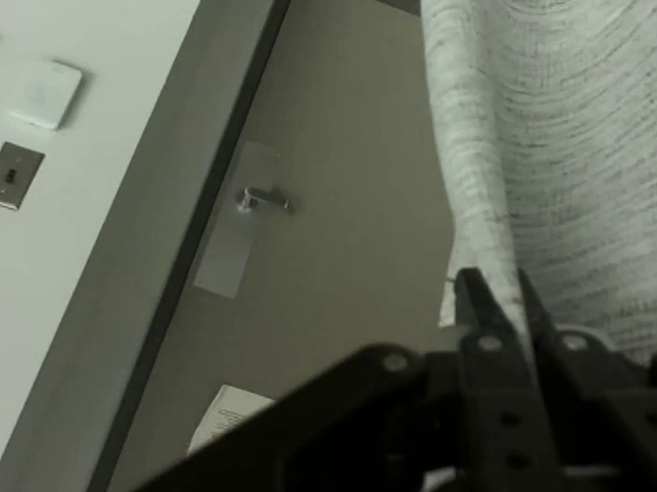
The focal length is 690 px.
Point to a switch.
<11, 176>

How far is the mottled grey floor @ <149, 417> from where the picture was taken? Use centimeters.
This photo doesn't show any mottled grey floor.

